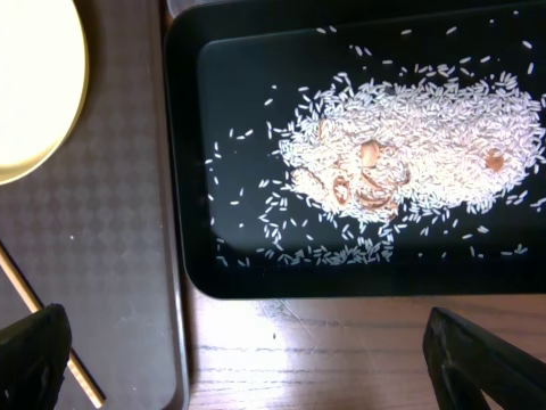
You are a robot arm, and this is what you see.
Query: Give a pixel on a black tray, and its distance along the optical axis in metres. If something is missing from the image, reply none.
Result: column 212, row 79, 0.266 metres
